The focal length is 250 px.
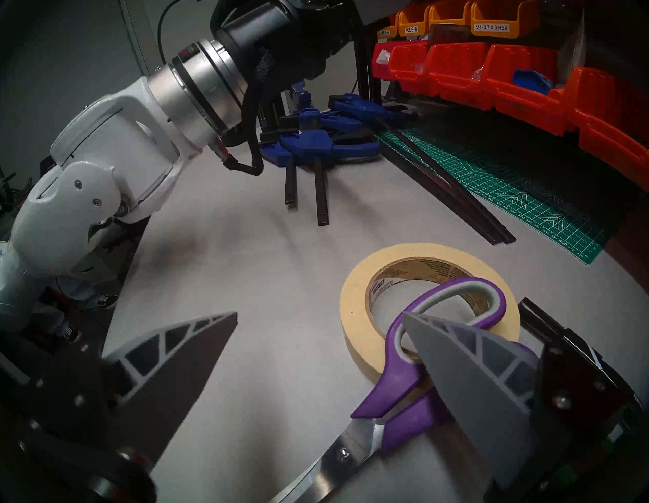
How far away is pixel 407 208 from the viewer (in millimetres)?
279

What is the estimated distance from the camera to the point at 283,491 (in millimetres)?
110

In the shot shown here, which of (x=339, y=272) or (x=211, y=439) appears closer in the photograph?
(x=211, y=439)

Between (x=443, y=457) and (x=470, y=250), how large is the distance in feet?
0.550

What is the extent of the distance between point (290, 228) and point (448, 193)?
0.611ft

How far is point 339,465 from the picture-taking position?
0.107m

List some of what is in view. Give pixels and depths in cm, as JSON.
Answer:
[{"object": "cream tape roll", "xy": [354, 315], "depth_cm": 16.0}]

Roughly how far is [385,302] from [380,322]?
19 millimetres

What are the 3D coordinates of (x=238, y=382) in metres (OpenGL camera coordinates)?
(-0.059, -0.090, -0.162)

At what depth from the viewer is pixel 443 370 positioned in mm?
80

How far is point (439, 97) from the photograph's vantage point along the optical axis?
628 millimetres

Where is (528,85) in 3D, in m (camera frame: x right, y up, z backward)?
(0.214, 0.172, -0.207)

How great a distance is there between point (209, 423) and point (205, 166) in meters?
0.507

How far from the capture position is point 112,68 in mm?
1351

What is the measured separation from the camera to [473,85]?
0.244 m

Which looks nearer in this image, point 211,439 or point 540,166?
point 211,439

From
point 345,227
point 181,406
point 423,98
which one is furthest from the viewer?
point 423,98

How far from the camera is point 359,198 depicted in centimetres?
31.1
